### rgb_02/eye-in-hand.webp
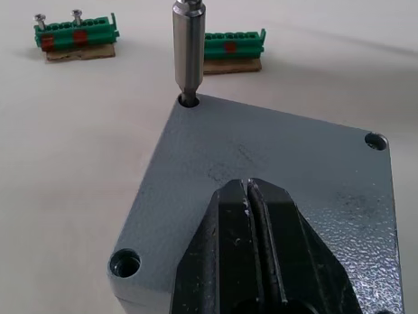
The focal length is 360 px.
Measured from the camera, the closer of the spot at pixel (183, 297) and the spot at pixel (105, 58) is the spot at pixel (183, 297).
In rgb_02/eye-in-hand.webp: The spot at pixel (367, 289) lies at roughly 90 mm from the camera.
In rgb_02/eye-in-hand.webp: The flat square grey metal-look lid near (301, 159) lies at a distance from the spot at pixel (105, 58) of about 148 mm.
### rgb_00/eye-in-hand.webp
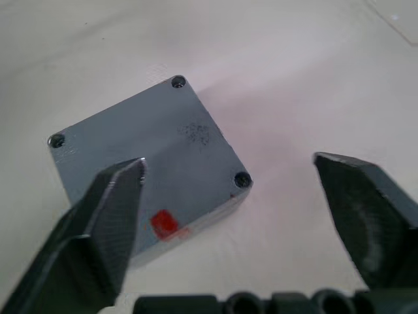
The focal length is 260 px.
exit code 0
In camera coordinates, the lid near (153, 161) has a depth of 120 mm.
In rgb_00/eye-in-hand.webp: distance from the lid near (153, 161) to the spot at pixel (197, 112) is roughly 33 mm
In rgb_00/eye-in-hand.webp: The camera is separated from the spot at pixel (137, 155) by 121 mm.
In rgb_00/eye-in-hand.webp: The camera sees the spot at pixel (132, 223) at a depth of 89 mm.
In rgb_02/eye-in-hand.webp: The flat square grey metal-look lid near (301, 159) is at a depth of 116 mm.
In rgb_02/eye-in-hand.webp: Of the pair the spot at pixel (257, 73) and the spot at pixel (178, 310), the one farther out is the spot at pixel (257, 73).
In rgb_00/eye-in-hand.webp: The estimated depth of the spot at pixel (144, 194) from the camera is 115 mm.
